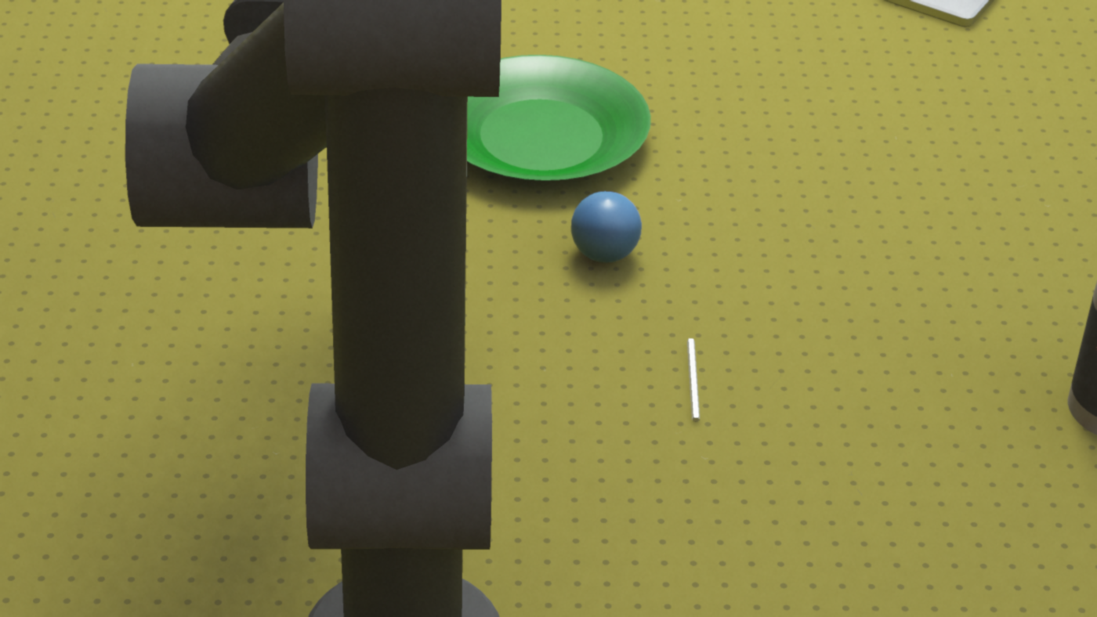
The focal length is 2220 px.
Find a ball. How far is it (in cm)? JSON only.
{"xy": [606, 226], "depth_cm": 160.8}
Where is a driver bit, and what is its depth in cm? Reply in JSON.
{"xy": [693, 380], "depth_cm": 153.8}
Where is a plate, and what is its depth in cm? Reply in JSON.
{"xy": [555, 120], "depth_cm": 177.5}
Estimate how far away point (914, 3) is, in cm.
192.0
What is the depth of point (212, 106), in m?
1.170
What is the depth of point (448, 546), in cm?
120.8
